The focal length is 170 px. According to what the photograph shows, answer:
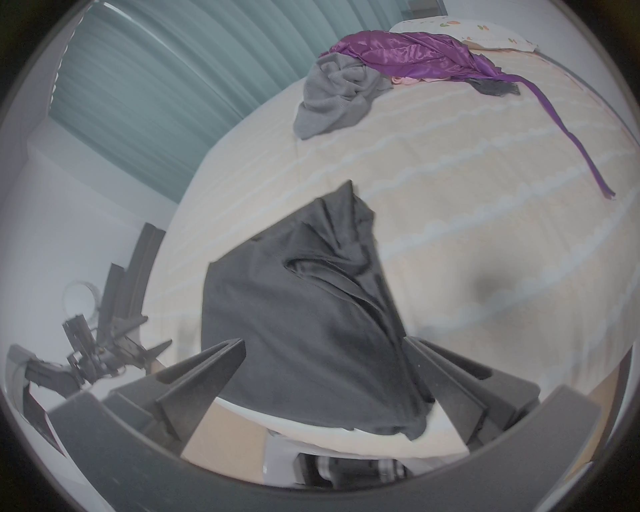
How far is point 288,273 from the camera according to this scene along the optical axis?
193 mm

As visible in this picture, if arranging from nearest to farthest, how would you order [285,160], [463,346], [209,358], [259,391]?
[209,358] → [463,346] → [259,391] → [285,160]

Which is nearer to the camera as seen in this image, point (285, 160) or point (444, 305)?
point (444, 305)

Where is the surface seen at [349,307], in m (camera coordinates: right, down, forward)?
(0.027, 0.045, 0.149)

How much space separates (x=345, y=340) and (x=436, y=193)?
167 mm

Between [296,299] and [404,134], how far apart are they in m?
0.260

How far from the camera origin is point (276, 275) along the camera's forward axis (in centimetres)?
20.0

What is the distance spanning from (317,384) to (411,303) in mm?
106

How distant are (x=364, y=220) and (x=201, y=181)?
925 millimetres

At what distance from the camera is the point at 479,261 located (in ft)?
0.366

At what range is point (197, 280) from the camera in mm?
341

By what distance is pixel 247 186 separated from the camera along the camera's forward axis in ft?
1.212

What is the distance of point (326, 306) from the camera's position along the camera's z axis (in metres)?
0.158

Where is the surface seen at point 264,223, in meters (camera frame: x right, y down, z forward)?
(-0.091, -0.054, 0.274)

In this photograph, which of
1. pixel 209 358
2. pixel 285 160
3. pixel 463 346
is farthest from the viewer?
pixel 285 160

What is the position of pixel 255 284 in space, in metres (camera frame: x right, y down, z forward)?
(-0.082, 0.036, 0.213)

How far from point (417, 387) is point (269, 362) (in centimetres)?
14.0

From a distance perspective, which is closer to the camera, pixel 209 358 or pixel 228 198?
pixel 209 358

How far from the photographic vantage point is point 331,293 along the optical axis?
16.2 centimetres

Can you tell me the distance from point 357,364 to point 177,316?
1.495 feet

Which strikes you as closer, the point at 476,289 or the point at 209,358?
the point at 209,358

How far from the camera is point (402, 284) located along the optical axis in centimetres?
14.0

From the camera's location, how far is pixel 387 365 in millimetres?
113
